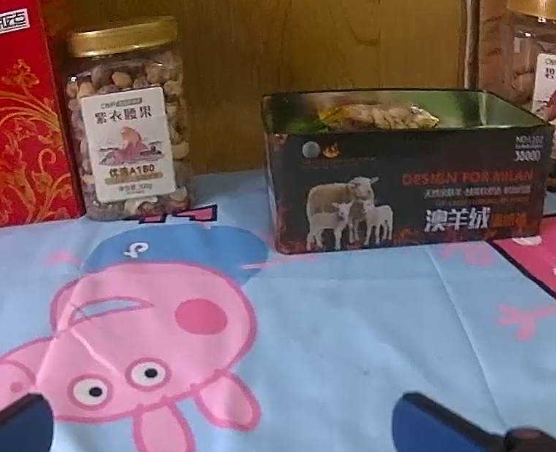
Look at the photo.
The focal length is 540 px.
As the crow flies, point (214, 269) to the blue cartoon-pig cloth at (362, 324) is 0.107 m.
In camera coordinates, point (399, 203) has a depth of 0.350 m.
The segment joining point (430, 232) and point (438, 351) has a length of 0.111 m.
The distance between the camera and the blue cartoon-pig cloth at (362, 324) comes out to 0.293 m.
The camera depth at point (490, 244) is 0.364 m.
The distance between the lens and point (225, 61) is 0.510 m.
